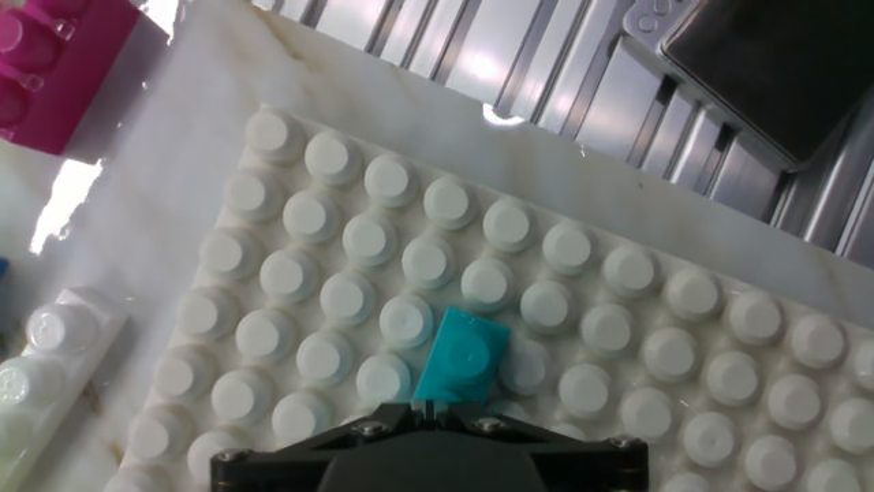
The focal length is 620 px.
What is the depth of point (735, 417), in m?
0.31
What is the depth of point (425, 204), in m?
0.31
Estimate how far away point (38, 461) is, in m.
0.34
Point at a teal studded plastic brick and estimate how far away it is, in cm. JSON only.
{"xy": [469, 347], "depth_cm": 27.1}
